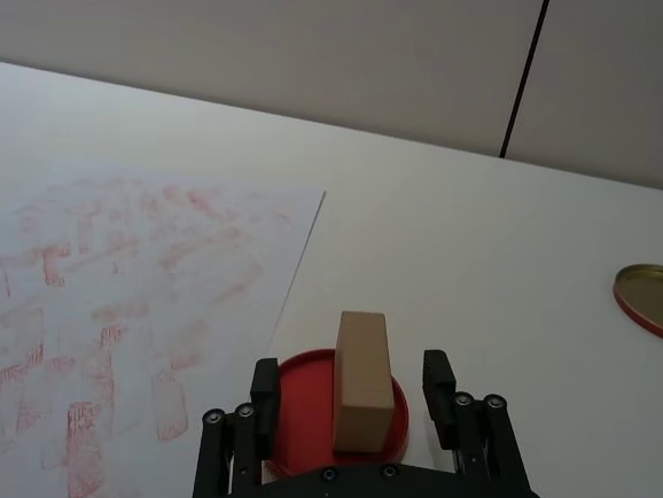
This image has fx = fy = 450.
The image puts the spot at <243, 52> at a depth of 0.46 m.
Of the spot at <357, 158> and the spot at <365, 489>, the one nearer the lens is the spot at <365, 489>.
The spot at <118, 224> is at a depth of 0.29 m.
The distance from the camera to the spot at <576, 386> is 0.22 m.
The spot at <243, 52> and the spot at <118, 224> sit about 0.25 m from each other.
The depth of the spot at <506, 326> is 0.25 m.
The spot at <181, 127> appears at a camera distance of 0.41 m.
